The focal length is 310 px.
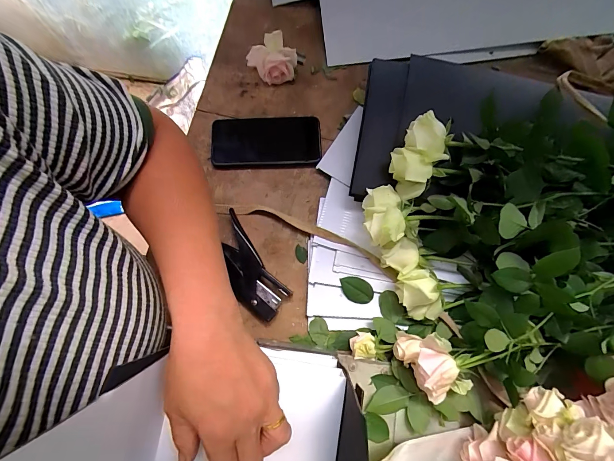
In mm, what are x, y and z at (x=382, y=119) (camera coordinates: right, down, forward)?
(106, -155, 435)

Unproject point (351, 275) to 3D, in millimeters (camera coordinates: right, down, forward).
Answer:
(59, 61, 416)

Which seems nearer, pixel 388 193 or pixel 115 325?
pixel 115 325

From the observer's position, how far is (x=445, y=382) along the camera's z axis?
32.6 centimetres

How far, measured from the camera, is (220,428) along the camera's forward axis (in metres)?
0.219

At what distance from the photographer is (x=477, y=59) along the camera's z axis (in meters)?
0.503

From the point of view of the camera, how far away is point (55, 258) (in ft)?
0.623

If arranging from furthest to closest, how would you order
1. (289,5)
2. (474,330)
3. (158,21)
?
(158,21) → (289,5) → (474,330)

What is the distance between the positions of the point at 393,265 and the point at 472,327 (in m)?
0.123

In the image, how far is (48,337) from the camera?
7.09 inches

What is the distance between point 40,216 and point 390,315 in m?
0.369

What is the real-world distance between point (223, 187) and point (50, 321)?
29.0 centimetres

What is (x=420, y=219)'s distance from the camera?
364 millimetres

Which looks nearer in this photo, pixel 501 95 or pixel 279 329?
pixel 279 329

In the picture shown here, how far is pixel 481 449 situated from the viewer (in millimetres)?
325

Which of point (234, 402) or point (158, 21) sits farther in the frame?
point (158, 21)

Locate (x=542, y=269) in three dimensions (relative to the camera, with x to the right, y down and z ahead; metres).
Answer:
(0.232, 0.038, 0.307)

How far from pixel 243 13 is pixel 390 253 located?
0.507 meters

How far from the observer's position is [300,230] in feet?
1.428

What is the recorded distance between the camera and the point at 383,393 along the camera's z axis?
37.3 centimetres

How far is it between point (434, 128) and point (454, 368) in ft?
0.851

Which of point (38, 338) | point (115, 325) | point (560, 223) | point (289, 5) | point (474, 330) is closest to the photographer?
point (38, 338)

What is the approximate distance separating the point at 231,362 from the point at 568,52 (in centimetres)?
63.4
